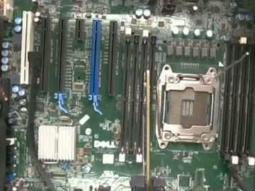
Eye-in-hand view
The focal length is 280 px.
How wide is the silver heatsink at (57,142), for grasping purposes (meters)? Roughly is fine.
Best guess: 0.05 m.
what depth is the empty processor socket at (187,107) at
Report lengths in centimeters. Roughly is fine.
It's 34 cm away.
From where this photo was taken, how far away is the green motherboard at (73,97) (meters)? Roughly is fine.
About 0.34 m.
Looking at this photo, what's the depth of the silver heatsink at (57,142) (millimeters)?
Approximately 340 mm.
